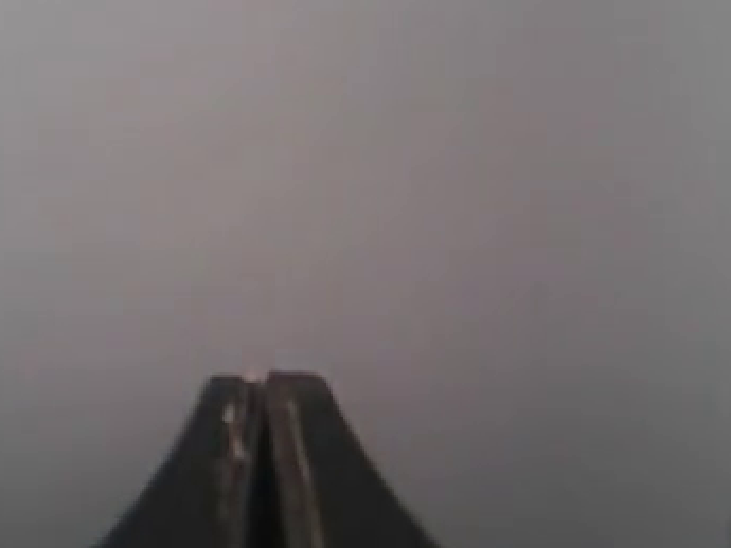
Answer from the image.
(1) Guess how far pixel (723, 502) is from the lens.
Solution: 1042 mm
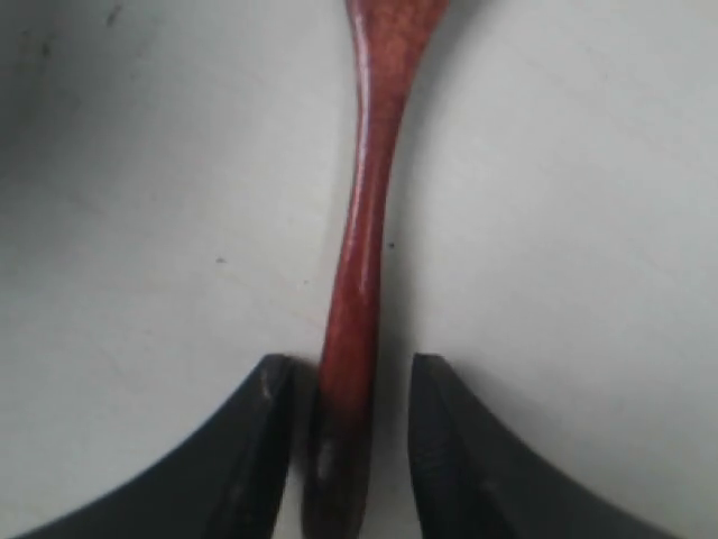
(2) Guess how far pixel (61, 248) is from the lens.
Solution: 112 mm
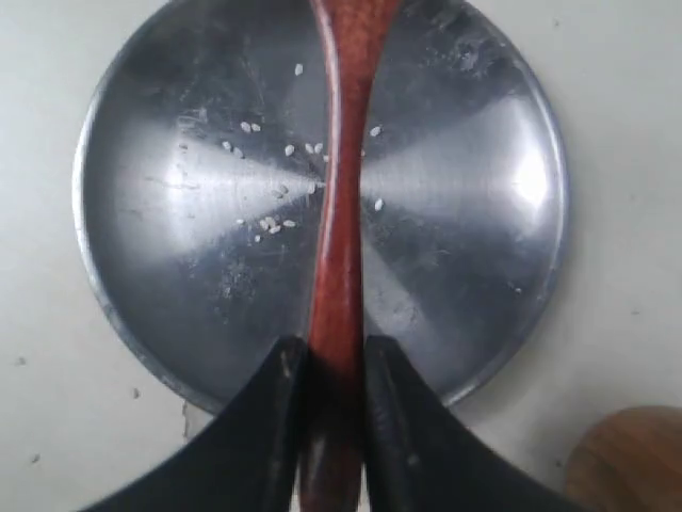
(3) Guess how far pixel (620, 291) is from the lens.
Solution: 227 mm
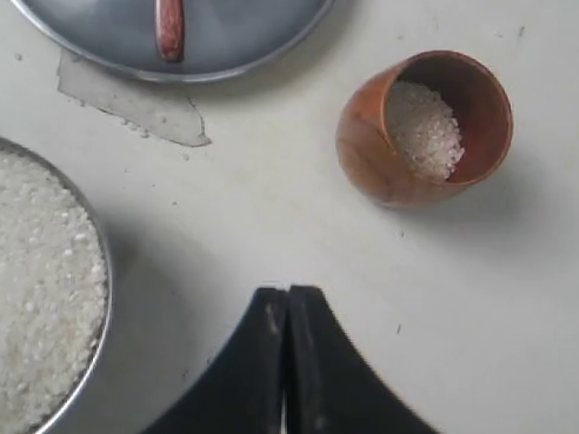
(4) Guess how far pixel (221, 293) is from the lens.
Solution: 310 mm
